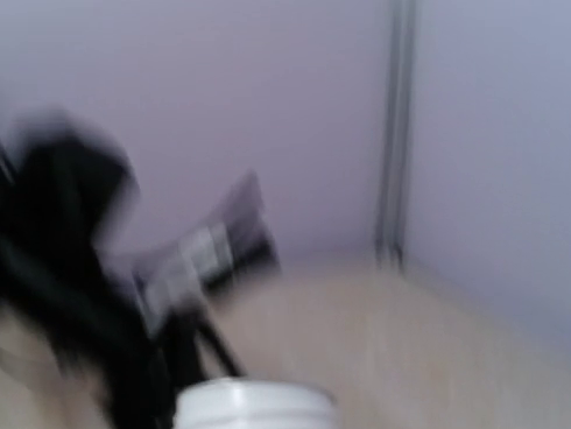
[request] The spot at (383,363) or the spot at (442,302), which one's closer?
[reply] The spot at (383,363).
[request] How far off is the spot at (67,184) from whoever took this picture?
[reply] 0.324 m.
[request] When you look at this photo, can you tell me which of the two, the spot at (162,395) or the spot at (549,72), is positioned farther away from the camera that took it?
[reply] The spot at (549,72).
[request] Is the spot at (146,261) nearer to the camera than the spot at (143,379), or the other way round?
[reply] The spot at (143,379).
